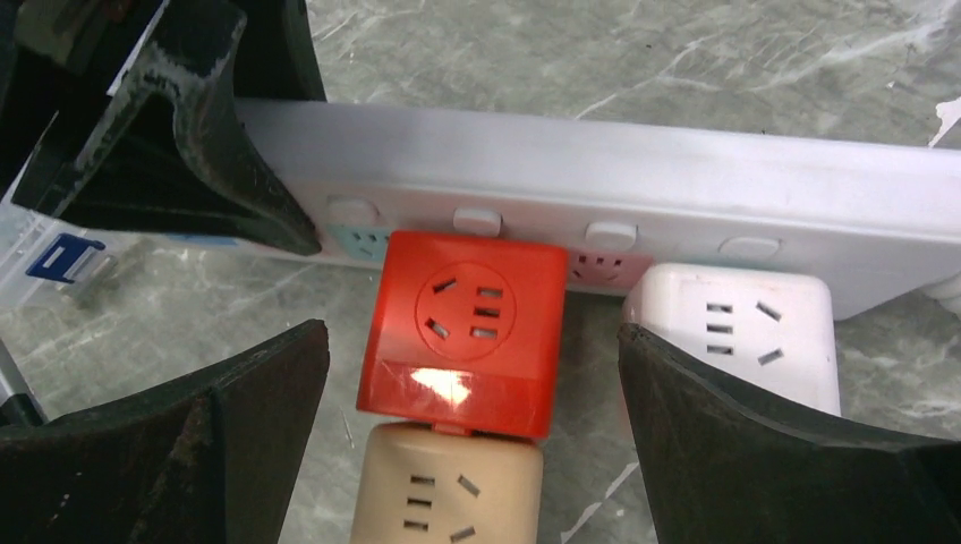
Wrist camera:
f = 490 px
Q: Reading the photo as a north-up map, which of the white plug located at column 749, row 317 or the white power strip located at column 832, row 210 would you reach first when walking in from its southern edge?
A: The white plug
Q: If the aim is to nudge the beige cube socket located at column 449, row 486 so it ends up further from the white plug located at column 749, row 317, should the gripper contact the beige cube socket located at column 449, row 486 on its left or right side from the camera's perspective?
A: Right
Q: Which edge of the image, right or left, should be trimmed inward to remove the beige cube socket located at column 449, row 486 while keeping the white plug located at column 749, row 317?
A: Left
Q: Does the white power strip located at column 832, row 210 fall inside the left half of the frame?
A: No
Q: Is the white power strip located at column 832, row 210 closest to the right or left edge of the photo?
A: Right
